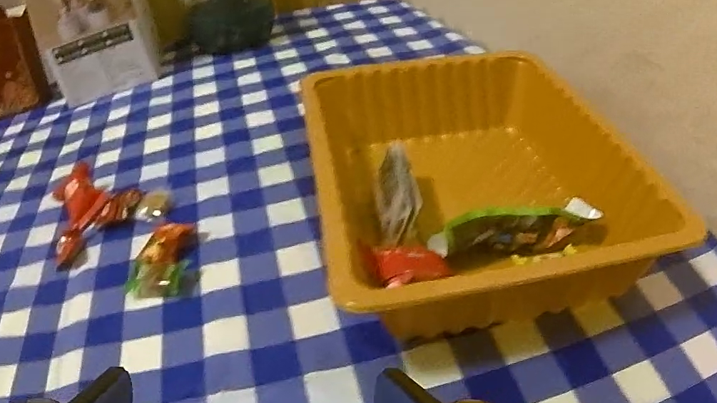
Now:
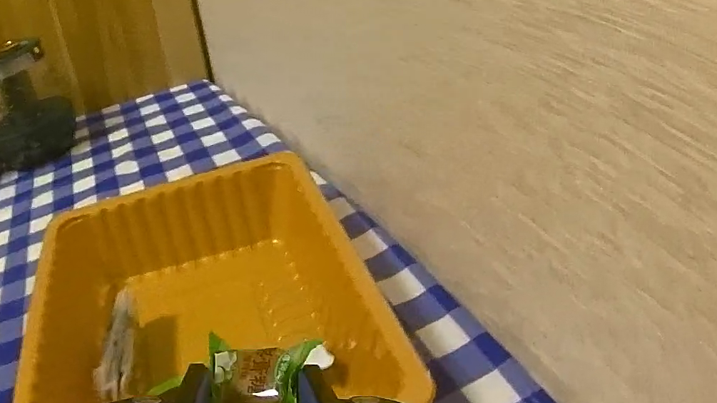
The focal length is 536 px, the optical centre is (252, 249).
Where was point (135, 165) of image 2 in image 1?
[345, 57]
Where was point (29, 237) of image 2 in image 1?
[244, 107]
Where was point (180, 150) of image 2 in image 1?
[389, 50]
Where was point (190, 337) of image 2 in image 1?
[446, 198]
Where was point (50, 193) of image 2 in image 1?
[256, 74]
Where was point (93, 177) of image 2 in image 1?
[302, 64]
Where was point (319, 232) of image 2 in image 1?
[575, 113]
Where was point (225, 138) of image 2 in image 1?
[431, 45]
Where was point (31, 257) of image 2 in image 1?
[251, 124]
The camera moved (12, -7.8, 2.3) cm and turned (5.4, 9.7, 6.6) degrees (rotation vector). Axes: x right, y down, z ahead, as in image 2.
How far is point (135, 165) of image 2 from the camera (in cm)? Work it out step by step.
In image 1: (345, 57)
Lens distortion: too large to triangulate
Depth ≈ 61.6 cm
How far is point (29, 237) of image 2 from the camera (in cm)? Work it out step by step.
In image 1: (244, 107)
Lens distortion: too large to triangulate
Depth ≈ 53.8 cm
